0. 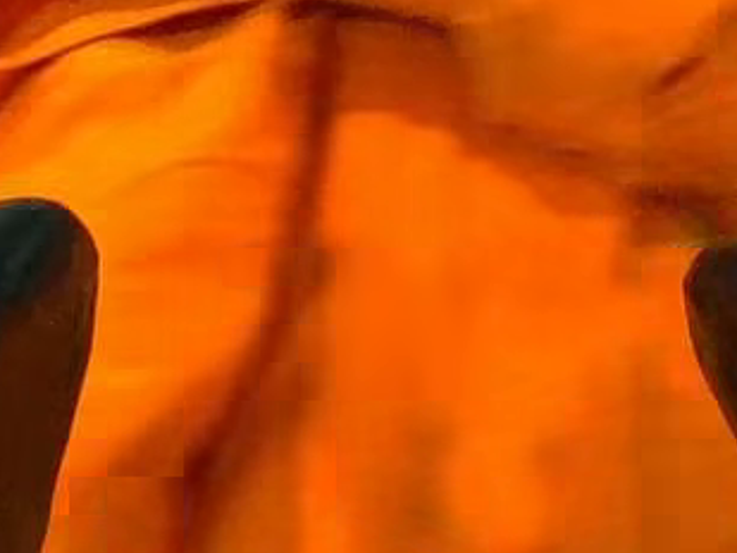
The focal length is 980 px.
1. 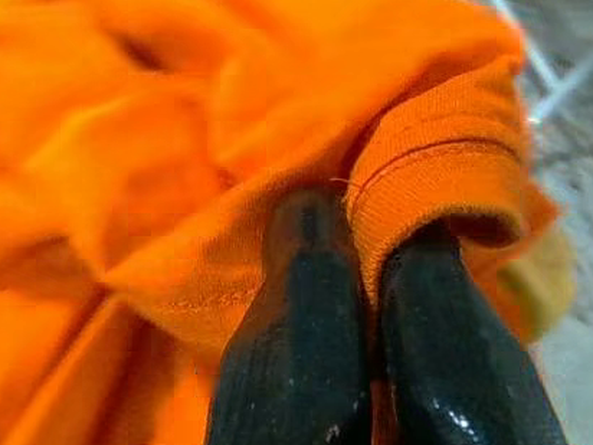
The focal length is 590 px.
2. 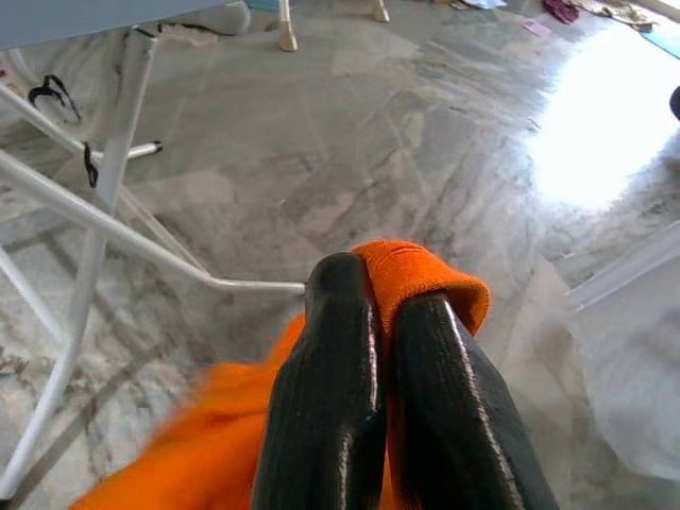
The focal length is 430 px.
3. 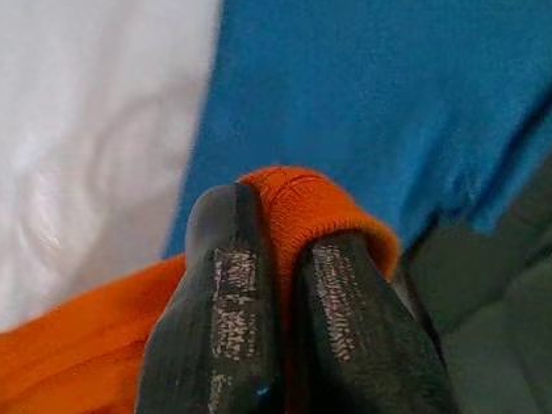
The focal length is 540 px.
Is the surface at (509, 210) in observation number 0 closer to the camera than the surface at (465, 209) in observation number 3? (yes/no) Yes.
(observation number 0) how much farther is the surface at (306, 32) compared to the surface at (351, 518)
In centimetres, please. 3.8 centimetres.
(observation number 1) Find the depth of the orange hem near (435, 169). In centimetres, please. 7.8 centimetres.
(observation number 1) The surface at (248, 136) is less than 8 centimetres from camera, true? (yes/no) No.
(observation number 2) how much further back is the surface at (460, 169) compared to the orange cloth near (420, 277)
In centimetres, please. 119.1 centimetres.
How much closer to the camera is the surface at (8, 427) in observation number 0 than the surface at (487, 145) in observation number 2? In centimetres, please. 128.7 centimetres.
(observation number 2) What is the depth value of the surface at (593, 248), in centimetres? 119.1 centimetres.
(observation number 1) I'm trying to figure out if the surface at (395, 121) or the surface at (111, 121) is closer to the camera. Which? The surface at (395, 121).
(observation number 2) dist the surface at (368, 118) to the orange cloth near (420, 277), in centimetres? 132.0 centimetres.
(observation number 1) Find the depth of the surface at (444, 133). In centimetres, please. 8.3 centimetres.
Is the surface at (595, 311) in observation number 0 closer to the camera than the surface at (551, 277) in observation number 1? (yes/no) Yes.
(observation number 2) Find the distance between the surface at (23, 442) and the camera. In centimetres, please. 61.3 centimetres.
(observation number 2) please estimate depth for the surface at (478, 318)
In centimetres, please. 8.4 centimetres.
